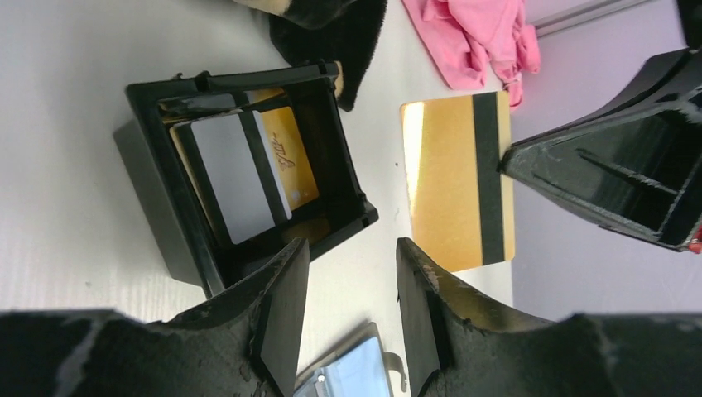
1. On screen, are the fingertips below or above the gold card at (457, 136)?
Below.
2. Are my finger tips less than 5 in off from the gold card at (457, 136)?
Yes.
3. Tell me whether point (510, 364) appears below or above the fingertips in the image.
Below.
